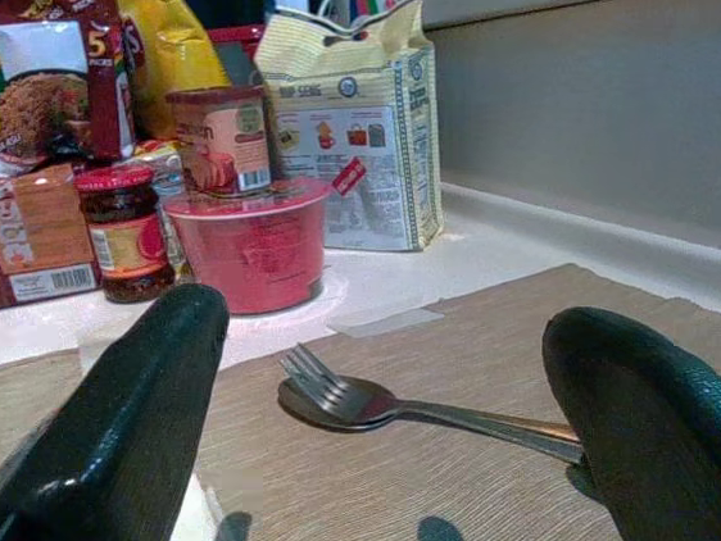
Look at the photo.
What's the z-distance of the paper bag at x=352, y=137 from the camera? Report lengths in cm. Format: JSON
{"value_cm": 45.9}
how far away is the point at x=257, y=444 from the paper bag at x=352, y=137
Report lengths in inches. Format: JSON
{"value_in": 11.5}
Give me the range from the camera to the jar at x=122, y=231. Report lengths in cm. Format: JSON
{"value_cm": 41.2}
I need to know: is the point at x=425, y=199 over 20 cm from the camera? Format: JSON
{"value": true}
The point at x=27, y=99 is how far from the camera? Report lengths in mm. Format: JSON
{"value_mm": 395}
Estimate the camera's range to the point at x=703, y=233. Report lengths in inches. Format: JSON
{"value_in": 14.4}
